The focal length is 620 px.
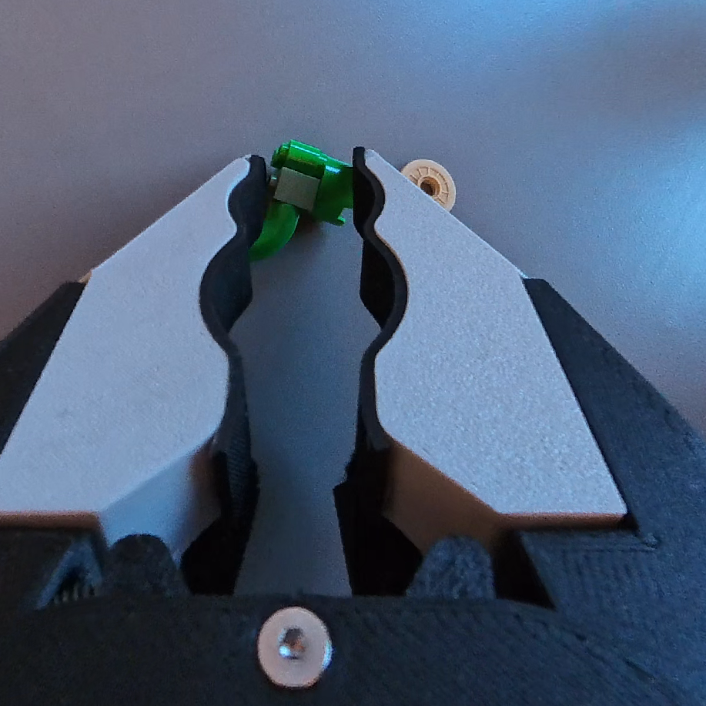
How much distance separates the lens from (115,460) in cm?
7.2

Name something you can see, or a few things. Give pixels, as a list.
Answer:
- tan round disc (430, 185)

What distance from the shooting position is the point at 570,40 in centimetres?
19.4

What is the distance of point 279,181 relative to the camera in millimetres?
140

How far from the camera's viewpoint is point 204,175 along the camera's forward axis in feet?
0.483

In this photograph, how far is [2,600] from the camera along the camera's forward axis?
62 millimetres

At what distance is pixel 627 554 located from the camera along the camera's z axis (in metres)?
0.068

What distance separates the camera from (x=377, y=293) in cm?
10.6

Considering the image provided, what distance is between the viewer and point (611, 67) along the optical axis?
199mm
